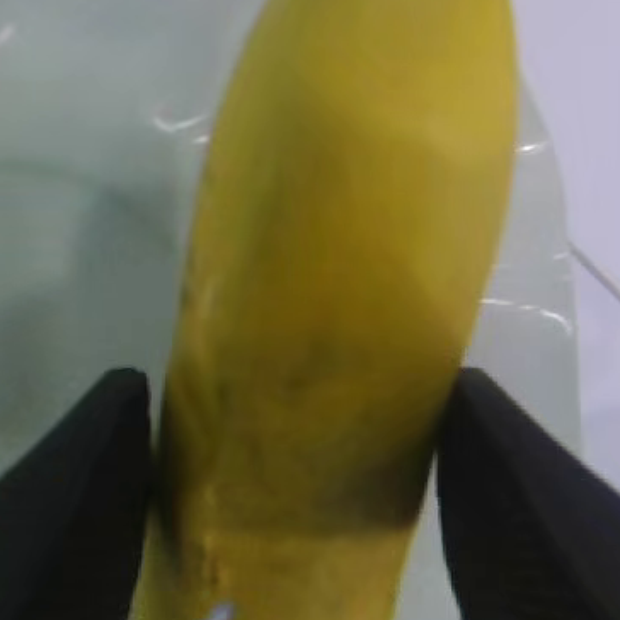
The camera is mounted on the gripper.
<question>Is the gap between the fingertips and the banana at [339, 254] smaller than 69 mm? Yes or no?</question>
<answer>yes</answer>
